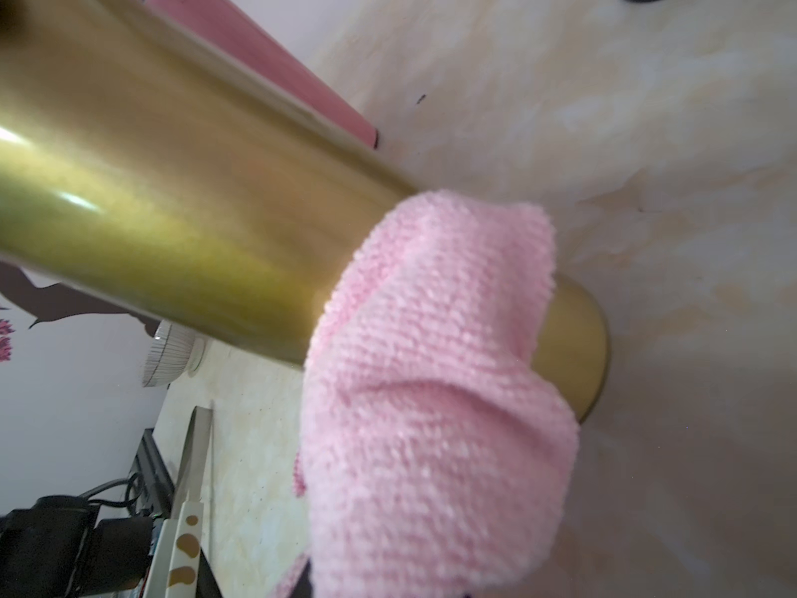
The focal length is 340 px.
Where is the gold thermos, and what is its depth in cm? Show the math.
Location: (146, 208)
Edge pixels: (101, 294), (195, 40)
Size in pixels = √((195 − 101)² + (294 − 40)²) = 271 px
Actual size ≈ 5.8 cm
Distance = focal length × actual size ÷ size in pixels = 340 × 5.8 ÷ 271 = 7.3 cm
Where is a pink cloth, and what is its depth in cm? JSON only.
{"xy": [430, 388], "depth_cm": 5.4}
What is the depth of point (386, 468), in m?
0.05
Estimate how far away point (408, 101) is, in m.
0.31
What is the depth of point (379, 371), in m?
0.06
